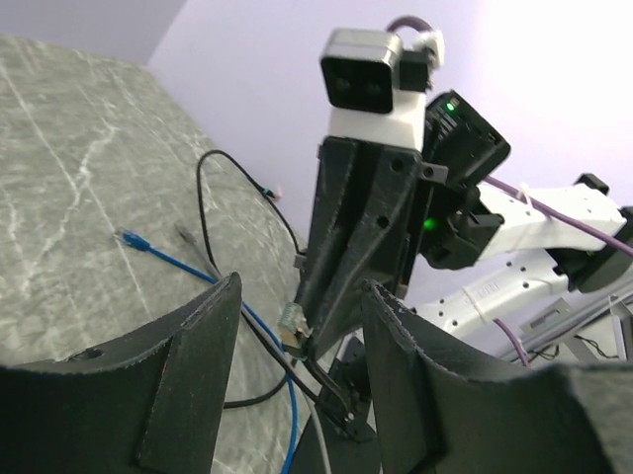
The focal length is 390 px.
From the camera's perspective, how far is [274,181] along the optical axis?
857 mm

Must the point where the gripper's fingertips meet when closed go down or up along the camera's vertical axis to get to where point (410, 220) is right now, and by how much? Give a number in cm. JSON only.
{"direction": "up", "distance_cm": 2.9}

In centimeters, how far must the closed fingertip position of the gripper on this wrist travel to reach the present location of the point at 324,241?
6.4

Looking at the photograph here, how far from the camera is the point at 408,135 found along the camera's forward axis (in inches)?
8.77

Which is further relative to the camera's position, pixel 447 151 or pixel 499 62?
pixel 499 62

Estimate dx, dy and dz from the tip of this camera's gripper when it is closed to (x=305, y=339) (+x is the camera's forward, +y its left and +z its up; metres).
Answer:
(0.031, -0.001, -0.029)

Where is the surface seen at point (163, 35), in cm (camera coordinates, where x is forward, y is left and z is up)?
(83.2, 32.9, 44.4)

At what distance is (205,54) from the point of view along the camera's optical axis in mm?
824

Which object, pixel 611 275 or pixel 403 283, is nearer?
pixel 403 283

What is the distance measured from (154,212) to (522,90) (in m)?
0.644

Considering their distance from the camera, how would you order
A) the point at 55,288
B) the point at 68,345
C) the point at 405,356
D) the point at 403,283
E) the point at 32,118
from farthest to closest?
the point at 32,118, the point at 55,288, the point at 68,345, the point at 403,283, the point at 405,356

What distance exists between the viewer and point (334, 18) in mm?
730

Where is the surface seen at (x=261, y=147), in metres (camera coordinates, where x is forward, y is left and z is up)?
(0.844, 0.117, 0.201)

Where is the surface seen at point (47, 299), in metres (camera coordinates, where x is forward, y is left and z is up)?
(0.355, 0.248, -0.056)

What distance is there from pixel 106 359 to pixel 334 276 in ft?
0.459

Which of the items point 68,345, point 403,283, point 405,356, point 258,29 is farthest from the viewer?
point 258,29

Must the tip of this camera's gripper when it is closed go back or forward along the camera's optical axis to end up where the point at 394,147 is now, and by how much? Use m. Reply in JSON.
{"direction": "forward", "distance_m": 0.068}

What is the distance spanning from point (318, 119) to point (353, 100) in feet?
1.935

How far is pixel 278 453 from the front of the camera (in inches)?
16.68

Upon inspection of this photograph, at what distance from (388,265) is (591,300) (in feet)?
2.304

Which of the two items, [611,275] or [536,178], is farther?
[536,178]

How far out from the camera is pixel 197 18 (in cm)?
80.7

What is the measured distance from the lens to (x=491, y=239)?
351mm

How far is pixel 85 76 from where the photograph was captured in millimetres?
649

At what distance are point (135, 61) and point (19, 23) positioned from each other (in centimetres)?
26.0

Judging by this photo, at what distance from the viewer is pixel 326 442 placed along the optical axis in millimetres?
488

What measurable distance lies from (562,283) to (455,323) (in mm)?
137
